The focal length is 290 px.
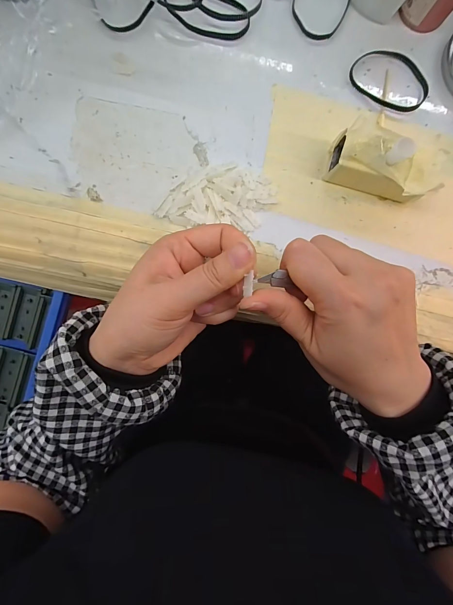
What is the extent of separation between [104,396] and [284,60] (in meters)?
0.31

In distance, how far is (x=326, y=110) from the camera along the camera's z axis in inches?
10.08

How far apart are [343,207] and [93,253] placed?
0.22m

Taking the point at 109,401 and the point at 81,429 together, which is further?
the point at 81,429

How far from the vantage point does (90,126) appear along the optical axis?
0.808ft

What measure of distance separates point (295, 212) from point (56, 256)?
0.672 feet

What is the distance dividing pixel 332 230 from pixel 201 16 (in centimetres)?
20.9

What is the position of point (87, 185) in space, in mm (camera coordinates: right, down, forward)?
(-118, -99, 246)

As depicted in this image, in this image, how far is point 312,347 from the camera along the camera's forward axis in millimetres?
178

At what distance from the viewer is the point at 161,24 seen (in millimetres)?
245

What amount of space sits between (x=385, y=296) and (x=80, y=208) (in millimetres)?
238

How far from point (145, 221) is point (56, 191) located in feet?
0.26

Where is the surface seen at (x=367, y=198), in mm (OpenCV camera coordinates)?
(126, -92, 259)

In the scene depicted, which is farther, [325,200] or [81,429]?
[325,200]

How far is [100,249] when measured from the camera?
0.24m

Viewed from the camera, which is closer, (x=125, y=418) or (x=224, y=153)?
(x=125, y=418)

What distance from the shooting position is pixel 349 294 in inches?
6.03

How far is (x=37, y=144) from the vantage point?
9.61 inches

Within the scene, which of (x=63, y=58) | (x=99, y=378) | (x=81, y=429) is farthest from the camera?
(x=63, y=58)

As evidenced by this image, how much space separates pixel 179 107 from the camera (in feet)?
0.82

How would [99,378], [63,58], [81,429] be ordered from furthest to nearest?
[63,58] > [81,429] > [99,378]

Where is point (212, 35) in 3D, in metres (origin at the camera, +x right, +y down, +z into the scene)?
(-0.012, -0.229, 0.249)

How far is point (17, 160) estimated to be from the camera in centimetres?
24.2
